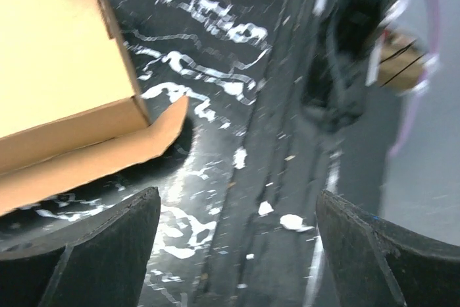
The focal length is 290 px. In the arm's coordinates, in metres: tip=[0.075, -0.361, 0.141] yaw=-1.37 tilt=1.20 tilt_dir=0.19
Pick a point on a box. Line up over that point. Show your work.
Box: pixel (61, 128)
Going straight down, the gripper lands at: (232, 223)
Offset right in the image ~ -0.143 m
Offset up in the image ~ 0.068 m
Image right, in the arm's axes = (cos(yaw), sin(yaw)) = (cos(-1.37), sin(-1.37)) = (0.199, -0.980)
Image up, in the arm's axes = (-sin(yaw), cos(yaw)) = (0.980, 0.199)
Move = offset right * image right + offset up * image up = -0.143 * (0.199, -0.980) + 0.068 * (0.980, 0.199) = (0.038, 0.154) m
Goal = tip + move = (0.075, -0.361) + (0.038, 0.154) = (0.113, -0.207) m
Length of the move = sqrt(0.038**2 + 0.154**2) = 0.159 m
Lined up before the move (within 0.02 m)? 0.159 >= 0.02, so no
